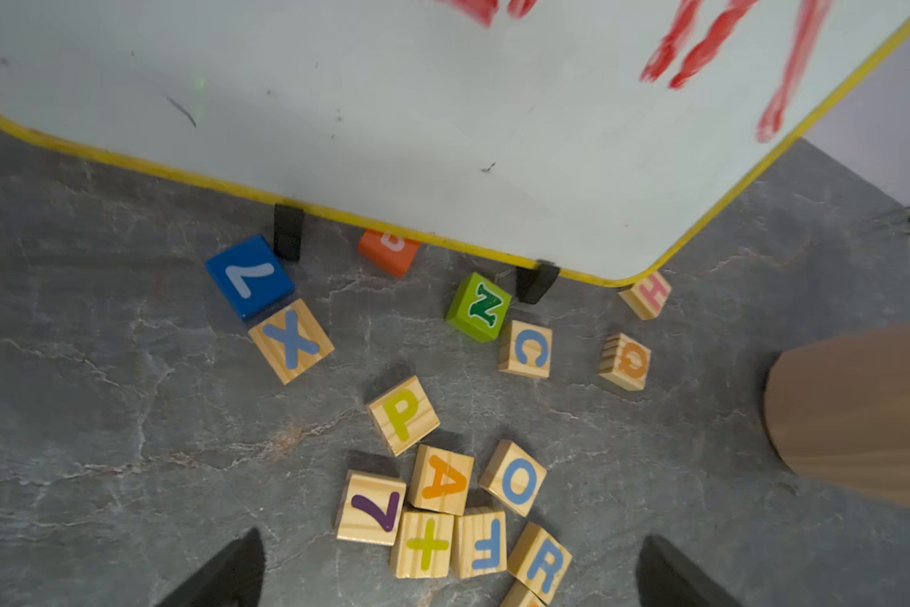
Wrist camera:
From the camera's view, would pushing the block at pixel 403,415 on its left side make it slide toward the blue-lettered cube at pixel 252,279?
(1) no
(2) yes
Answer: (1) no
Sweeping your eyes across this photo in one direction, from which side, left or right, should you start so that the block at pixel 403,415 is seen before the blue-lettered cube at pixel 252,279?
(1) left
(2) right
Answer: (2) right
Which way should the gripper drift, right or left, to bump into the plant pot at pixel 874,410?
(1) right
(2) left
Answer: (1) right
